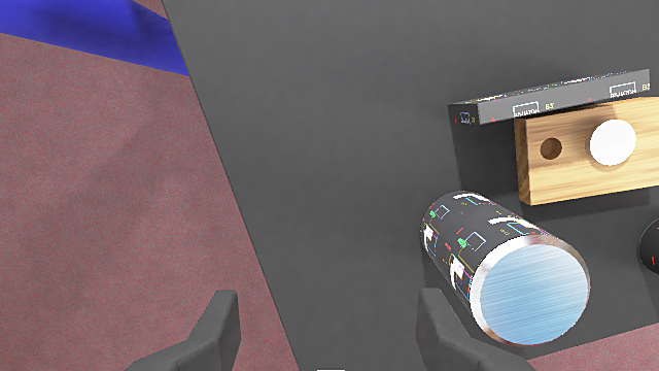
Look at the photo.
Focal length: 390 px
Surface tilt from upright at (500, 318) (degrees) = 90
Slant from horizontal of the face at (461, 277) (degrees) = 90
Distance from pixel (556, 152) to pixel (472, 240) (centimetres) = 13.1
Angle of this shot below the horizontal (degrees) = 79
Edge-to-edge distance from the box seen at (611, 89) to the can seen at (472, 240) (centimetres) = 5.6
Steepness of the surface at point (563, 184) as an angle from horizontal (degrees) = 0
